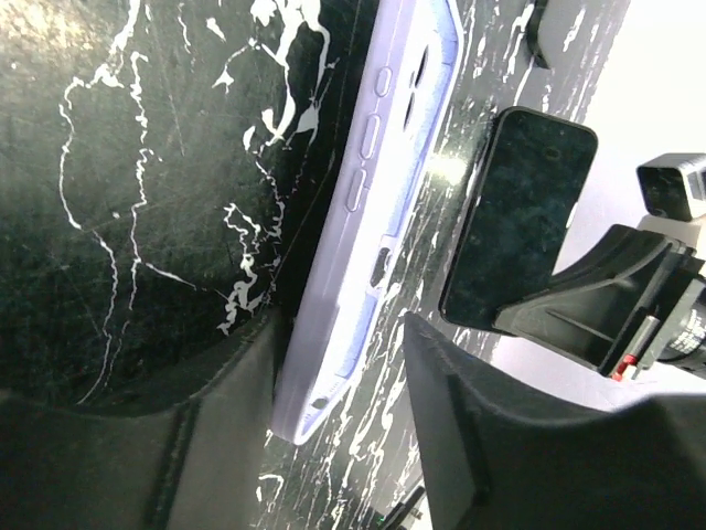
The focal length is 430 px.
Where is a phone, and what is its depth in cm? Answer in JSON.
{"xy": [541, 154], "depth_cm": 27.2}
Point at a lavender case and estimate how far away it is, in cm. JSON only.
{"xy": [413, 61], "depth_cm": 12.0}
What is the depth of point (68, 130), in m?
0.078
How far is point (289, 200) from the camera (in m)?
0.136
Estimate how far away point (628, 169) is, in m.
0.573
